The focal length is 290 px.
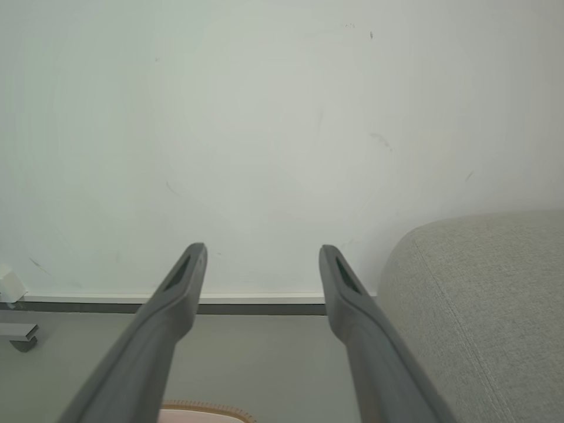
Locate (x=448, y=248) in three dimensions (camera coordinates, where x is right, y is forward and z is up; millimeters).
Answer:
(214, 375, -48)

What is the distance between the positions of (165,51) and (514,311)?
60.2 centimetres

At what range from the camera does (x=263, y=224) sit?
24.72 inches

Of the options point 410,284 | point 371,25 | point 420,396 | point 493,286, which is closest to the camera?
point 420,396

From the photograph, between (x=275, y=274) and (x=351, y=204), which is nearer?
(x=351, y=204)

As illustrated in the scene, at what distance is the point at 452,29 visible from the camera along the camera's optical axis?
0.449m

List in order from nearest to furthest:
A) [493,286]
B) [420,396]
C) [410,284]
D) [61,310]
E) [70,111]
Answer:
[420,396], [493,286], [410,284], [70,111], [61,310]

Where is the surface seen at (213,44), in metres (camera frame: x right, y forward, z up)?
(-0.115, 0.482, 0.275)

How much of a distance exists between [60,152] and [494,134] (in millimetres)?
845

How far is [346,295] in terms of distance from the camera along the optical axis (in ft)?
0.276

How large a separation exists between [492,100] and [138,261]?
810 millimetres

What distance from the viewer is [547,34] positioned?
0.439m

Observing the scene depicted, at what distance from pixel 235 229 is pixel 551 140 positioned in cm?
60.9

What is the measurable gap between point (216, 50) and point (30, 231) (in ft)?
2.179

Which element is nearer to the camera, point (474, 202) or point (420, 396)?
point (420, 396)

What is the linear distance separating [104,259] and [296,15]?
2.297 feet

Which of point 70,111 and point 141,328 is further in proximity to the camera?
point 70,111

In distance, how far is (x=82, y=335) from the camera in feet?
2.375

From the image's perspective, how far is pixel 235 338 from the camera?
0.681 meters

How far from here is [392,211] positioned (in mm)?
589

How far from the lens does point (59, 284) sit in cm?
77.1

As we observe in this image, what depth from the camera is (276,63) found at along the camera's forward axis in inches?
19.22

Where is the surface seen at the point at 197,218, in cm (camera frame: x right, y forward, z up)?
(-19.3, 63.2, -1.5)
